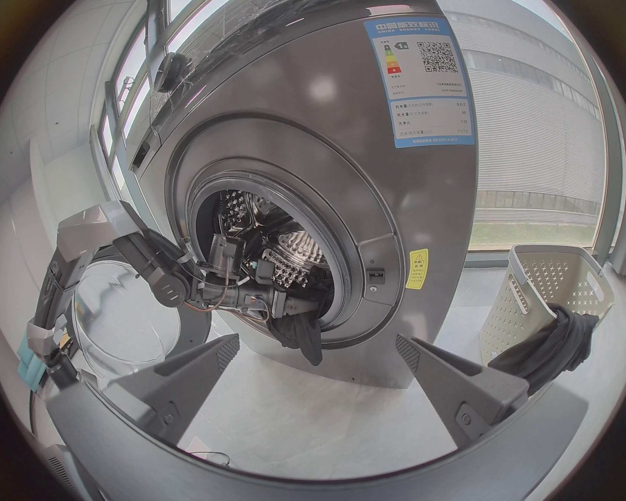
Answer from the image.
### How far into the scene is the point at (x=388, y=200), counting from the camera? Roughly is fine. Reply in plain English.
The point at (x=388, y=200) has a depth from the camera of 14 cm.

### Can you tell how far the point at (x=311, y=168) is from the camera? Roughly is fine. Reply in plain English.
Measured from the camera, the point at (x=311, y=168) is 15 cm away.

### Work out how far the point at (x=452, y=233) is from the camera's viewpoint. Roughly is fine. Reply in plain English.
The range from the camera to the point at (x=452, y=233) is 13 cm.

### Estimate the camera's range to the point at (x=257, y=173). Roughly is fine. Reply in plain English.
The z-distance from the camera to the point at (x=257, y=173) is 18 cm.

